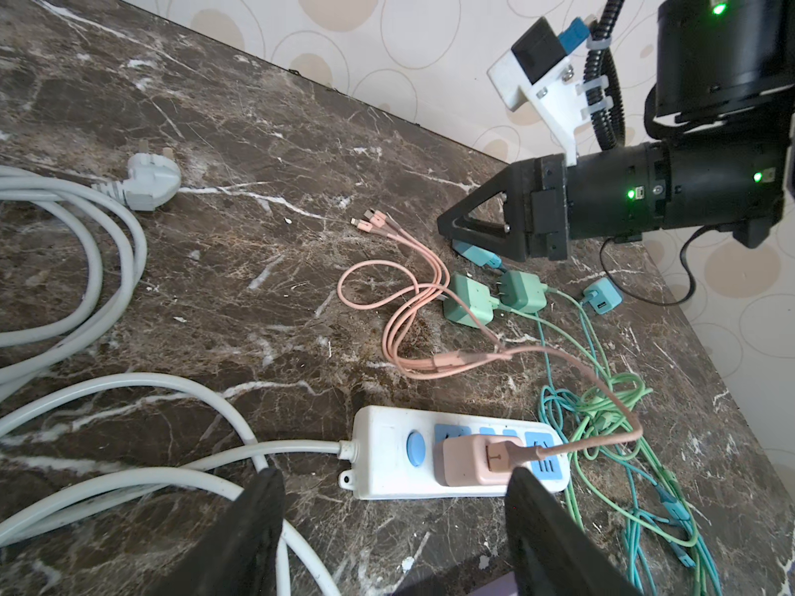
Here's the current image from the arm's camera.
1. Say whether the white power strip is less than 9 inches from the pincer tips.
Yes.
